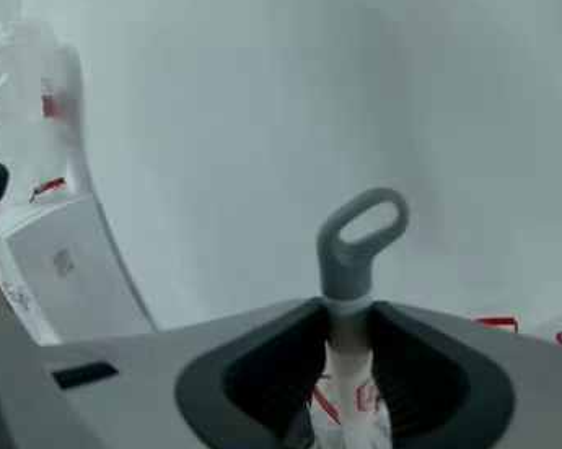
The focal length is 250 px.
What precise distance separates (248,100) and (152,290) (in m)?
0.636

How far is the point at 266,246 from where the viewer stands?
537mm

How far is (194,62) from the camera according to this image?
1.373 feet

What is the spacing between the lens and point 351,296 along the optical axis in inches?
4.02

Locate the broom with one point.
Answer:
[362, 235]

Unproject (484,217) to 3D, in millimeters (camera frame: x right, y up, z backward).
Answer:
(370, -2, -356)

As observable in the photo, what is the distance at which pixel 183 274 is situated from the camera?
2.195 ft

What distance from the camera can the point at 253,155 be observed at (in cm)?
45.6

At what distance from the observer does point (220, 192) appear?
51.8 centimetres

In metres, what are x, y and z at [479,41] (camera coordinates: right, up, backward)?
(0.302, 0.287, -0.233)

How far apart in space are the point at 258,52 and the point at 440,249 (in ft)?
1.650

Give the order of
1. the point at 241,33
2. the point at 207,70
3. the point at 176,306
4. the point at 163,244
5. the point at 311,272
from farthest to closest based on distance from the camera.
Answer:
the point at 176,306 → the point at 163,244 → the point at 311,272 → the point at 207,70 → the point at 241,33

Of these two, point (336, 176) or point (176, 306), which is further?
point (176, 306)

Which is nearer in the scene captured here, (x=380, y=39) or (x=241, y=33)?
(x=380, y=39)

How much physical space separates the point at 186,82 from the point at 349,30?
1.069 ft

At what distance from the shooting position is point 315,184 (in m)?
0.440

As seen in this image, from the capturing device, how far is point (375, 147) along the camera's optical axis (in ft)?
1.227

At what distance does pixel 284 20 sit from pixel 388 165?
31.1cm
